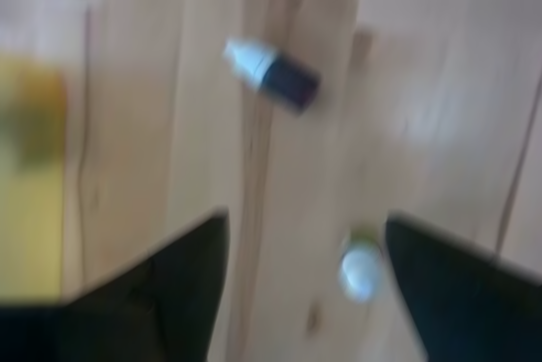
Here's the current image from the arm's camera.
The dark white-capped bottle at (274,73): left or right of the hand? From what I can see, left.
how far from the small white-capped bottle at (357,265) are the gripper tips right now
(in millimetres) 53 mm in a straight line.
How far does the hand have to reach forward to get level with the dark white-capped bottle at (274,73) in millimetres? About 73 mm, forward only.
